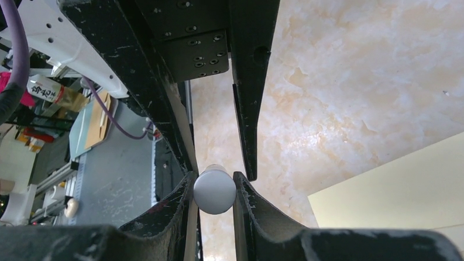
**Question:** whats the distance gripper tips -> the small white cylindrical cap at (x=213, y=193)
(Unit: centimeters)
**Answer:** 3.7 centimeters.

